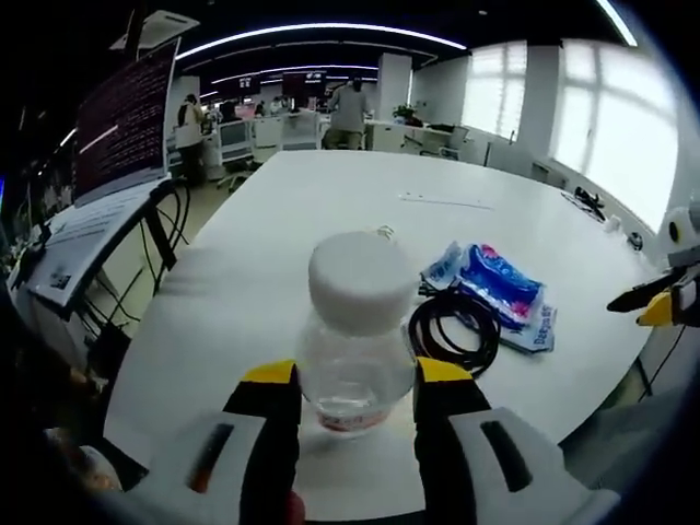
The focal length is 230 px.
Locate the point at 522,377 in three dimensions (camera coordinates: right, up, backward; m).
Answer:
(0.196, -0.139, -0.194)

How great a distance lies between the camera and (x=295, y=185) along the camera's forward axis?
1.998 feet

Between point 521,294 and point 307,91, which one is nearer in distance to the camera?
point 521,294

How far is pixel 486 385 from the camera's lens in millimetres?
194

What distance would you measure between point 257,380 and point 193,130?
3.260 metres

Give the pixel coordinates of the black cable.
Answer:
[454,328]

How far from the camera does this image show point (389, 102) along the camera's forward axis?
488.8 cm

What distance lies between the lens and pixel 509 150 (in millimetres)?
1546

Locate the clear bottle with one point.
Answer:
[353, 335]

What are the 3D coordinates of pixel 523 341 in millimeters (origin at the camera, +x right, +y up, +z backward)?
(212, -103, -224)

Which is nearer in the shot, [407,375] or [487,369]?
[407,375]

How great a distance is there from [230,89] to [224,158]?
1.195 meters

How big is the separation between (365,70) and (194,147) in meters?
4.940

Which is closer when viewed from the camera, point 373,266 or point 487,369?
point 373,266

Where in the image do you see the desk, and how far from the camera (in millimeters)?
(328, 197), 544 millimeters

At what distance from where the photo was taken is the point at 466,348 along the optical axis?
0.232m

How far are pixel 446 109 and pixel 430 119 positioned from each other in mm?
782

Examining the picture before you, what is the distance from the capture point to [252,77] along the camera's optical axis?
7.381ft

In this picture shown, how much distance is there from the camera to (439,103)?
438.7cm

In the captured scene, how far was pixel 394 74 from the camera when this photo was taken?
14.632 ft
